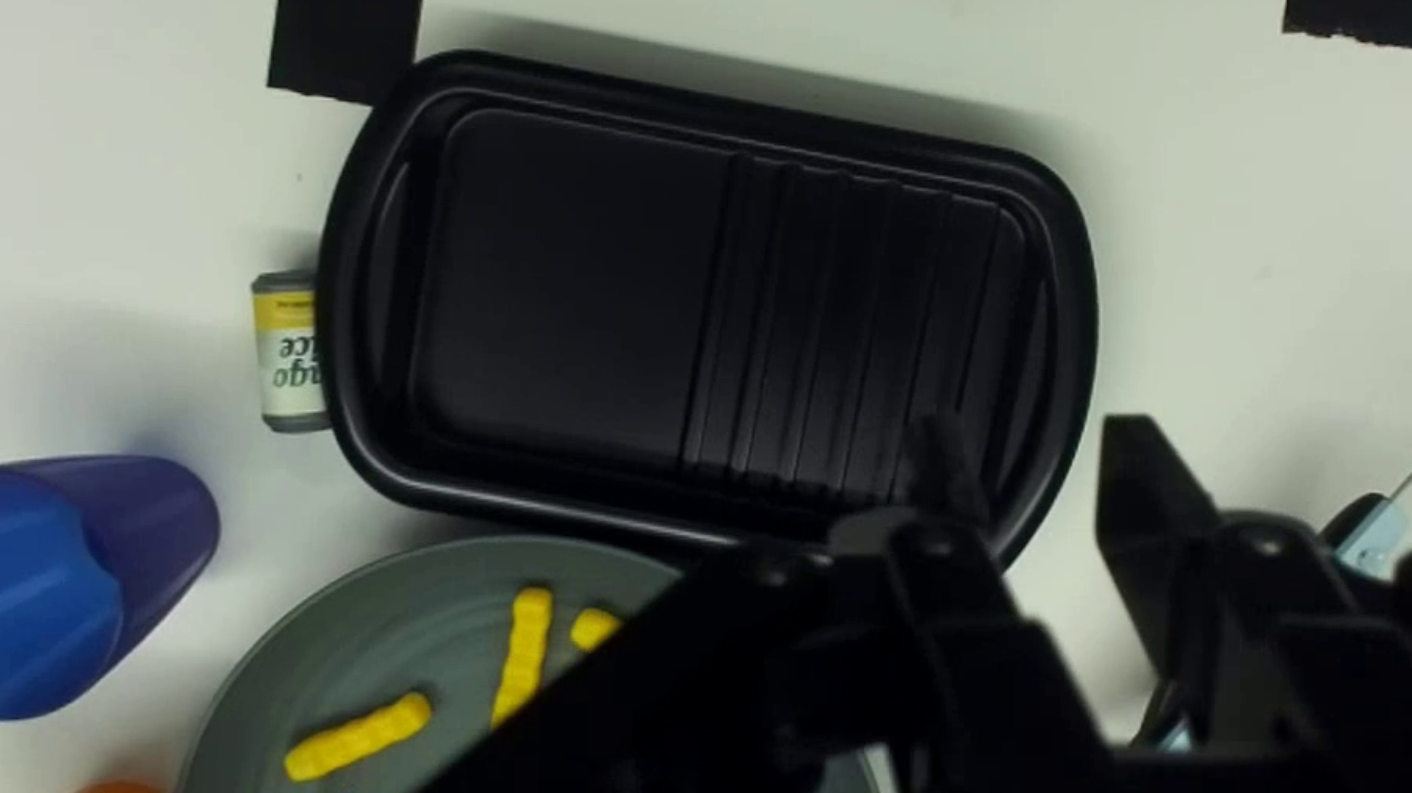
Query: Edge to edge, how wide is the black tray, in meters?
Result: approx. 0.151 m
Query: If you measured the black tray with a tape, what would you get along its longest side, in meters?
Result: approx. 0.261 m
